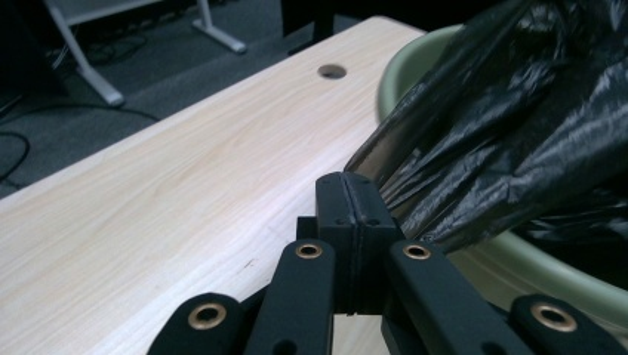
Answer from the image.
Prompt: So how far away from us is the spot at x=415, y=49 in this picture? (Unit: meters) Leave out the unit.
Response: 0.208

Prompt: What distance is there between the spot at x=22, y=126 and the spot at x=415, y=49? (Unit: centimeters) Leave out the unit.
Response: 192.7

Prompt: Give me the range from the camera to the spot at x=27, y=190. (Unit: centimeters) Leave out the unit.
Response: 36.9

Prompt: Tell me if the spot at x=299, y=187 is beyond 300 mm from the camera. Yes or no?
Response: Yes.

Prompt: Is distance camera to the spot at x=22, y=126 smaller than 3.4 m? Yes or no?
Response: Yes.

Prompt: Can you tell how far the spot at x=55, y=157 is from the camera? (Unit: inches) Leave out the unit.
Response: 53.9

